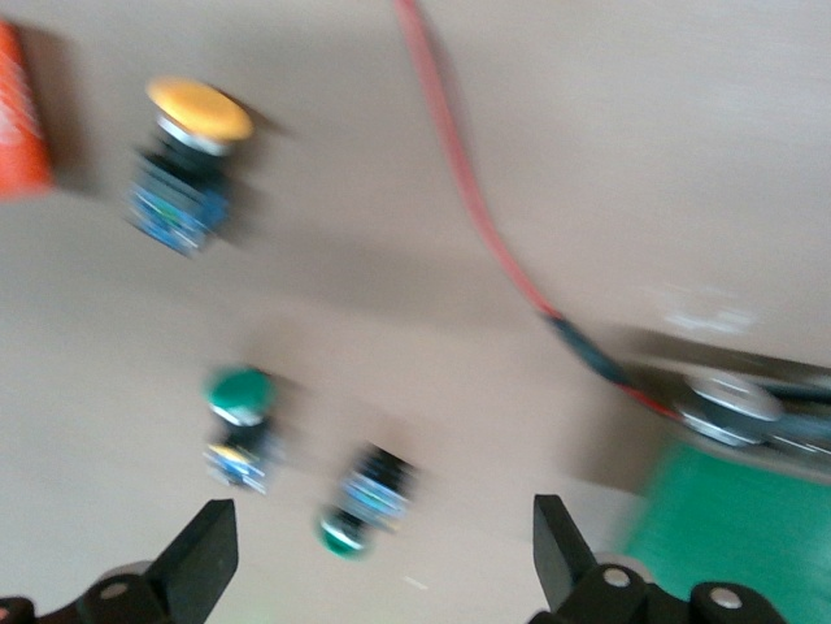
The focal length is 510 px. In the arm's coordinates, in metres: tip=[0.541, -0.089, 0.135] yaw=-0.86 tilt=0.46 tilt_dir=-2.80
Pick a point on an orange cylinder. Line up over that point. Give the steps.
Orange cylinder: at (24, 159)
Where the gripper would land: (444, 306)
Error right in the picture ≈ -0.219 m
Error up in the picture ≈ 0.081 m
Picture right, in the arm's axes = (cos(yaw), sin(yaw)) = (cos(-0.86), sin(-0.86)) = (0.652, -0.758)
Picture up, in the arm's axes = (-sin(yaw), cos(yaw)) = (0.758, 0.652)
Move = error right × picture right + error up × picture up = -0.219 × (0.652, -0.758) + 0.081 × (0.758, 0.652) = (-0.081, 0.219) m
Target = tip + move = (0.541, -0.089) + (-0.081, 0.219) = (0.460, 0.130) m
Length of the move = √((-0.081)² + 0.219²) = 0.233 m
Lined up before the move (within 0.02 m)? 0.233 ≥ 0.02, so no
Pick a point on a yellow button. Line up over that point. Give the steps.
Yellow button: at (198, 107)
Where the gripper would land: (444, 306)
Error right in the picture ≈ -0.114 m
Error up in the picture ≈ 0.107 m
Picture right, in the arm's axes = (cos(yaw), sin(yaw)) = (cos(-0.86), sin(-0.86)) = (0.652, -0.758)
Picture up, in the arm's axes = (-sin(yaw), cos(yaw)) = (0.758, 0.652)
Move = error right × picture right + error up × picture up = -0.114 × (0.652, -0.758) + 0.107 × (0.758, 0.652) = (0.007, 0.156) m
Target = tip + move = (0.541, -0.089) + (0.007, 0.156) = (0.548, 0.067) m
Length of the move = √(0.007² + 0.156²) = 0.156 m
Lined up before the move (within 0.02 m)? 0.156 ≥ 0.02, so no
